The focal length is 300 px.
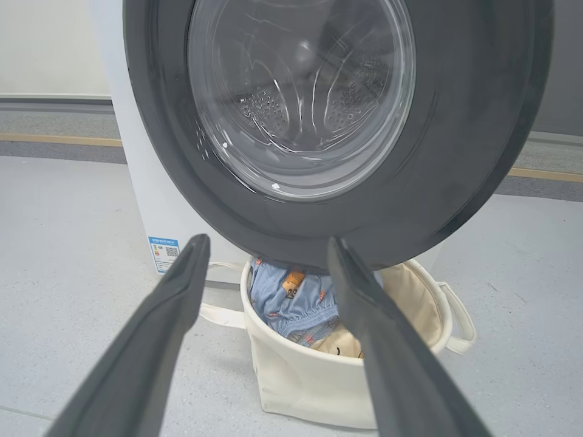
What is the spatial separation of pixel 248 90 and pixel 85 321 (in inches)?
23.66

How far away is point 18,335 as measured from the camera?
0.59m

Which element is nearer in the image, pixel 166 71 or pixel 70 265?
pixel 166 71

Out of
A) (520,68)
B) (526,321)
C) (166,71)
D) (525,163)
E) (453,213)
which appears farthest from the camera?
(525,163)

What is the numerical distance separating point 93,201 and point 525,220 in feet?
5.08

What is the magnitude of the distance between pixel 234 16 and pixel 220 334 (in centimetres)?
57.8

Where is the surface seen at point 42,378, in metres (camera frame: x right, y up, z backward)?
(-0.464, -0.299, -0.521)

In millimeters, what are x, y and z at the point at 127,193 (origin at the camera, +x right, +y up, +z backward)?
(-607, 93, -1072)

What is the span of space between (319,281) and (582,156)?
154.7cm

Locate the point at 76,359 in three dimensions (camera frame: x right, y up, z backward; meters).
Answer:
(-0.420, -0.277, -0.558)

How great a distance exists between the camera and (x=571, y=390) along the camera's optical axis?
22.27 inches

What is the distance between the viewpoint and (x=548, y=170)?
3.777ft

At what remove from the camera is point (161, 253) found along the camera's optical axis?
0.67 m

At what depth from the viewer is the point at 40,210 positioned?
3.164ft

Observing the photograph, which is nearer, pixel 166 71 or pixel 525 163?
pixel 166 71

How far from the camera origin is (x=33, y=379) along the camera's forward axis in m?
0.52

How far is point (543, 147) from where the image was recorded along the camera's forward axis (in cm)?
135.3

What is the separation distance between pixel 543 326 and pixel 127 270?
102.2 cm

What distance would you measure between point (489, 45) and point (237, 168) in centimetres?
37.6

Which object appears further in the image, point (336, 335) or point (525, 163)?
point (525, 163)

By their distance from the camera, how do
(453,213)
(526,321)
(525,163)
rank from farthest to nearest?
(525,163), (526,321), (453,213)

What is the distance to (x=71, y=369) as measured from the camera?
0.54 m

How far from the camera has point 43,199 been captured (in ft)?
3.33
